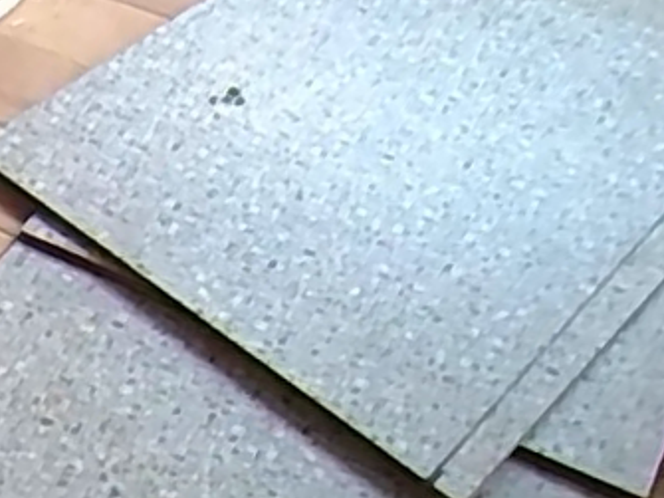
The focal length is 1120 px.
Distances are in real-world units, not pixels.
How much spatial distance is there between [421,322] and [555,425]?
4.68 inches

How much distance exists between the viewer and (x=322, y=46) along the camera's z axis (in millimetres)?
1036

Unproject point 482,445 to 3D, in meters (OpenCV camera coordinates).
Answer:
(0.099, 0.130, 0.740)

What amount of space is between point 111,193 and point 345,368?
24.3 centimetres

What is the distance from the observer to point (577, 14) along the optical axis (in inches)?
44.26

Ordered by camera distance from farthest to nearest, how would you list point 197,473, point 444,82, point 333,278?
point 444,82 > point 333,278 > point 197,473

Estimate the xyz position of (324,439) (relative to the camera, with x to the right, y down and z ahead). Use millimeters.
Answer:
(-5, 128, 748)

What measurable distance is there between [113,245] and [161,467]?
0.19 m

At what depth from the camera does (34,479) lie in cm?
71.5

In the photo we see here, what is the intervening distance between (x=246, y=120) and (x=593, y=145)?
29.4 centimetres

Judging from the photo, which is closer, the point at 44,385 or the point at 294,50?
the point at 44,385

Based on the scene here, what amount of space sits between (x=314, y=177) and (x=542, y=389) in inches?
10.10

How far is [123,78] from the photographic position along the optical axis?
96.7cm

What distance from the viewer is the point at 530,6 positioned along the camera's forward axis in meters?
1.14

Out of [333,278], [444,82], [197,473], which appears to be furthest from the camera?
[444,82]

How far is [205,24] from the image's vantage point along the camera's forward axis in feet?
3.46

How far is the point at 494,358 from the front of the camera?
795 mm

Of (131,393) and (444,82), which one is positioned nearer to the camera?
(131,393)

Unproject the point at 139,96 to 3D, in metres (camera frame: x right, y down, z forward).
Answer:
(-0.165, -0.131, 0.956)

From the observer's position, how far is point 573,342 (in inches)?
31.88

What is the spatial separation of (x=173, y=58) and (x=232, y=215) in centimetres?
22.8

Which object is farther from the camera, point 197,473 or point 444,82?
point 444,82

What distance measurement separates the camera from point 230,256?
0.84 m
